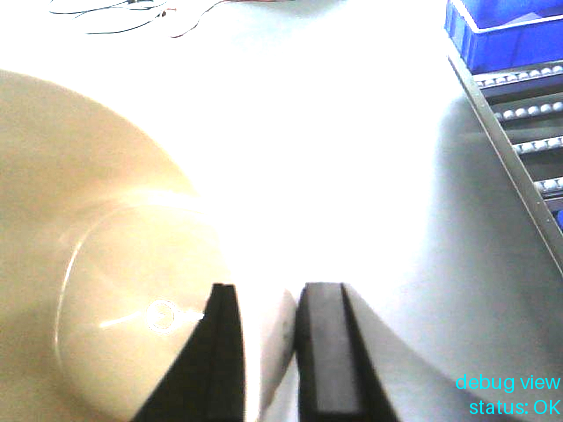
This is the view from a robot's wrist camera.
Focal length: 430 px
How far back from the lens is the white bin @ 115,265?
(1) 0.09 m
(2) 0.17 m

(2)

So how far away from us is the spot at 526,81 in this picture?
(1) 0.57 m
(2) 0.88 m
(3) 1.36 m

(3)

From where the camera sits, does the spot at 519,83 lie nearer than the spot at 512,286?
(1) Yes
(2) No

(2)

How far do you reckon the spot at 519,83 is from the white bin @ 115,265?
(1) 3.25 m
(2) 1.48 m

(2)

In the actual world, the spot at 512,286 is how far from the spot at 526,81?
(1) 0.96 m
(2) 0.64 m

(2)

